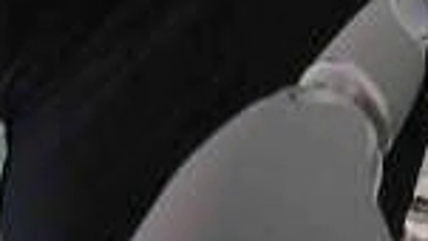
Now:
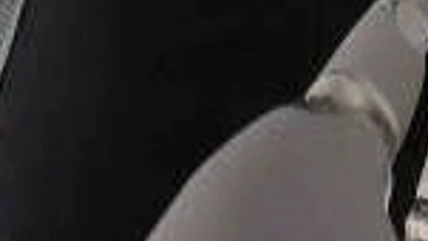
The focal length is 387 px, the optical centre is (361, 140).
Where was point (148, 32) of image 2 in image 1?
[119, 185]
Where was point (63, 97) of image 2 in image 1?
out of view
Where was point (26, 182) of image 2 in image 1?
out of view
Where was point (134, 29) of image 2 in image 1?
[105, 187]
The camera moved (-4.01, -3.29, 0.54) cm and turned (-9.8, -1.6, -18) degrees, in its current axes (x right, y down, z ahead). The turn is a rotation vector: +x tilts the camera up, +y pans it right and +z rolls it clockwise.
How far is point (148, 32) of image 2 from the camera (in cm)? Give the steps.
Same point in image 1: (119, 185)
Lens distortion: too large to triangulate
Depth ≈ 96.0 cm
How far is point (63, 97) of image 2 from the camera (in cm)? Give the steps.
Same point in image 1: out of view, so can't triangulate
Depth ≈ 103.7 cm
